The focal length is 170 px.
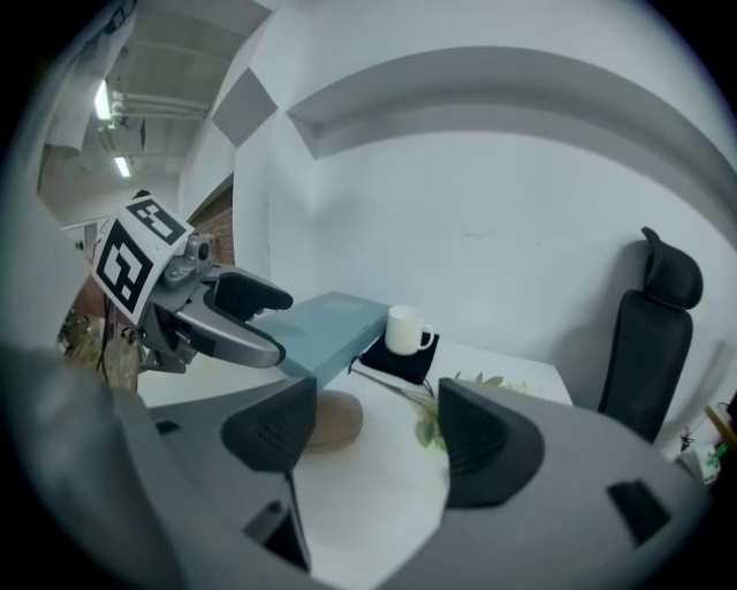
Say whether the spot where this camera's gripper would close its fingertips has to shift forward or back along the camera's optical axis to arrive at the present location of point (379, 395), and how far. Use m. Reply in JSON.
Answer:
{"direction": "forward", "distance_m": 0.173}

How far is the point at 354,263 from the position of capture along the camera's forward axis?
60.3 cm

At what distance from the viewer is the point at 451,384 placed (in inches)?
3.10

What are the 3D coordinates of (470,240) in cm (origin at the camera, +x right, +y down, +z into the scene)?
(25.9, -14.3, 41.2)

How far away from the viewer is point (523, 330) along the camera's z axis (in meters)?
0.38

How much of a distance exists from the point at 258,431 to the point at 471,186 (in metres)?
0.55

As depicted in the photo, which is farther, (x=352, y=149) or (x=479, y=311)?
(x=352, y=149)

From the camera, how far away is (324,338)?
1.101ft

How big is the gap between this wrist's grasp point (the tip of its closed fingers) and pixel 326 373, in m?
0.21

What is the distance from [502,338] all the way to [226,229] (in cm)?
199.1

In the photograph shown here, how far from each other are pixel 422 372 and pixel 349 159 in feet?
2.23

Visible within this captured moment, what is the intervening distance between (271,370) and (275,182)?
1.893 ft

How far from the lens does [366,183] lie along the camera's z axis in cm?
51.0

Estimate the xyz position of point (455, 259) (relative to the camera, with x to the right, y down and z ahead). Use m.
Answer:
(0.226, -0.094, 0.442)

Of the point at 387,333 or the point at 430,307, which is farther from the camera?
the point at 430,307

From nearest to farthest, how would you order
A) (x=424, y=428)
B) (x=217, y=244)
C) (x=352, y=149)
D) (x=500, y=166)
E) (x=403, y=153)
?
(x=424, y=428) → (x=500, y=166) → (x=403, y=153) → (x=352, y=149) → (x=217, y=244)

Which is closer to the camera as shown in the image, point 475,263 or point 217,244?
point 475,263

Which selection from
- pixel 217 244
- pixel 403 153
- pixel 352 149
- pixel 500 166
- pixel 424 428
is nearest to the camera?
pixel 424 428

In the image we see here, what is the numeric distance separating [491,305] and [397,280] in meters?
0.28

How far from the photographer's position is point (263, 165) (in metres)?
0.47

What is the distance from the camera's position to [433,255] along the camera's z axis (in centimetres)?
46.8

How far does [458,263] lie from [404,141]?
399 mm

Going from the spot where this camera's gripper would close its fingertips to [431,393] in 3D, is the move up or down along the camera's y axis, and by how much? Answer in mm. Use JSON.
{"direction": "down", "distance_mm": 128}

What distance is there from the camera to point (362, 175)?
0.51m

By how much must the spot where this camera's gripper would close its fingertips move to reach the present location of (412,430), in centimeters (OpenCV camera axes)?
(6.7, 14.9, 11.0)

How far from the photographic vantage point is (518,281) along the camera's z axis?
372 mm

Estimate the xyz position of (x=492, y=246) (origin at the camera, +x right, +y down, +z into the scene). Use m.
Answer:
(0.310, -0.125, 0.388)
